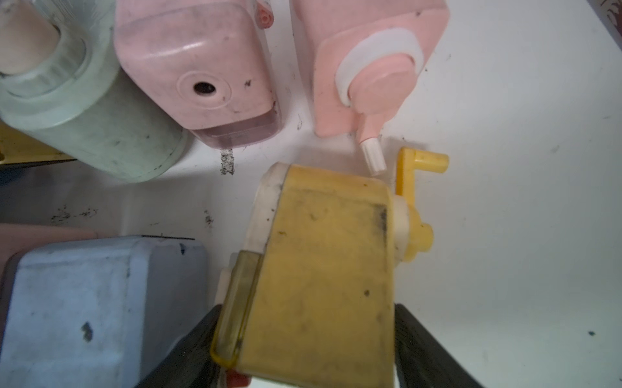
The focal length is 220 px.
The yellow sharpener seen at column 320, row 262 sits 33mm from the gripper's fingertips.
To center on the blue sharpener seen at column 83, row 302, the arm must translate left.
